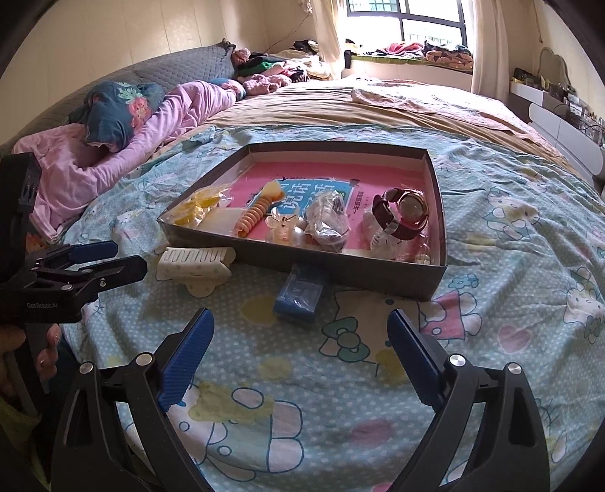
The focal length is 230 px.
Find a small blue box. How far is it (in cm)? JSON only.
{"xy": [299, 293], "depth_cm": 16.2}
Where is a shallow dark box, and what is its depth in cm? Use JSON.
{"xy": [332, 267], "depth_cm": 17.3}
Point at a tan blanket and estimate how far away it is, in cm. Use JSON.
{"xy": [340, 106], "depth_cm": 67.6}
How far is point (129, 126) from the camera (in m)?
0.51
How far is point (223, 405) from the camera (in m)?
0.12
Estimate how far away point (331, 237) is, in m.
0.19
